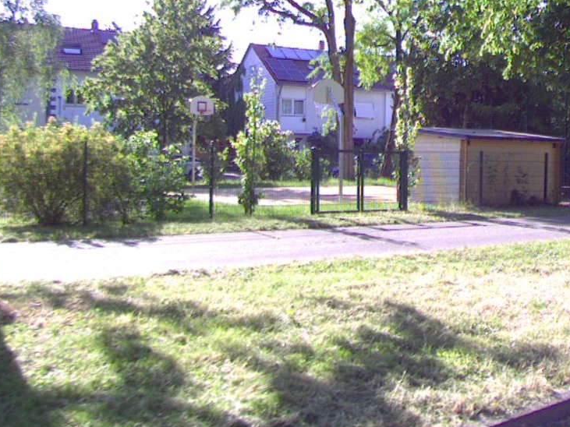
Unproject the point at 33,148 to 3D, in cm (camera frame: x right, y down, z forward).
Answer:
(-448, -116, 1457)

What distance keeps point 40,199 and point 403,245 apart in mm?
7381

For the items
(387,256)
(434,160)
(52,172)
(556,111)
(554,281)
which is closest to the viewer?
(554,281)

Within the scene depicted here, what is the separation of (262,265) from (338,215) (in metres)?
6.84

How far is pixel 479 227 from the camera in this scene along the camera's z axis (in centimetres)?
1483

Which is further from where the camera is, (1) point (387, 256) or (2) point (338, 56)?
(2) point (338, 56)

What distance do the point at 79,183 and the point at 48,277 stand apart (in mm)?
7263

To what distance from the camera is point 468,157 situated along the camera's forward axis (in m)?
20.2

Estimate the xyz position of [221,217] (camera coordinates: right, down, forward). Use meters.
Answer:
(-1.24, 0.07, 15.95)

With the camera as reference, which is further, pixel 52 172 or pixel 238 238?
pixel 52 172

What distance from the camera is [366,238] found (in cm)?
1302

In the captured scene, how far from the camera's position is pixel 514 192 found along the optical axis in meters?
20.4

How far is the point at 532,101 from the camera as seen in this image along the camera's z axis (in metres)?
34.8

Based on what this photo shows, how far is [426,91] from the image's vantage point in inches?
1491

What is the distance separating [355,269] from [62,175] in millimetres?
8162

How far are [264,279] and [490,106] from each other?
90.8 ft

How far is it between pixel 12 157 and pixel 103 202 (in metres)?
1.95

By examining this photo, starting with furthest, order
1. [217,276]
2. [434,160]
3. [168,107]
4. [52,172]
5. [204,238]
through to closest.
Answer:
1. [168,107]
2. [434,160]
3. [52,172]
4. [204,238]
5. [217,276]

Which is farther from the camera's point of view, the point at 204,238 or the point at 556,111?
the point at 556,111

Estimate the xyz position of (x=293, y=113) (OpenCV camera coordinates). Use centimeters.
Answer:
(74, -725, 5806)

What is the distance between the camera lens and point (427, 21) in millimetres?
36528

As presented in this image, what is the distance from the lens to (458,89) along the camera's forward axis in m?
41.1

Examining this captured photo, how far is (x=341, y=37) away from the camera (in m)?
42.4
